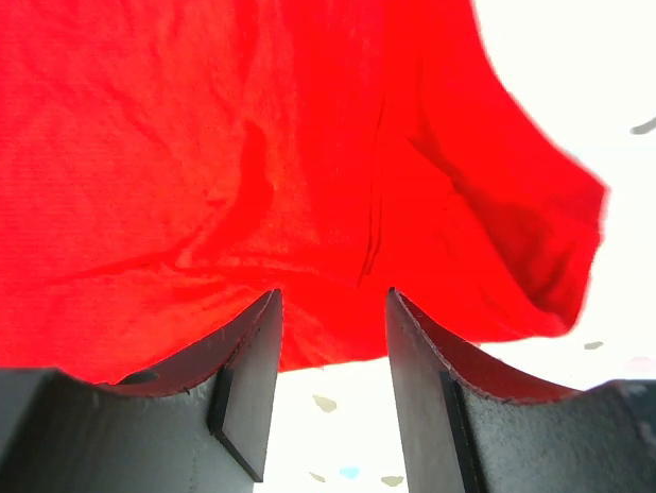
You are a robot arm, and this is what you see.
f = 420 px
Question: What depth would a depth sensor at the camera report for pixel x=606, y=173? Answer in centimeters.
Answer: 18.1 centimetres

Question: What's the range from the camera to pixel x=563, y=95? Answer in centimeters.
Answer: 17.9 centimetres

Question: How far back from the lens is pixel x=241, y=285? Answer in centimeters.
Answer: 28.0 centimetres

Question: From the camera's point of view, which is nearer: pixel x=106, y=77 or pixel x=577, y=37?
Answer: pixel x=577, y=37

Question: what depth is pixel x=495, y=360 at
Answer in centimeters.
Answer: 8.7 centimetres

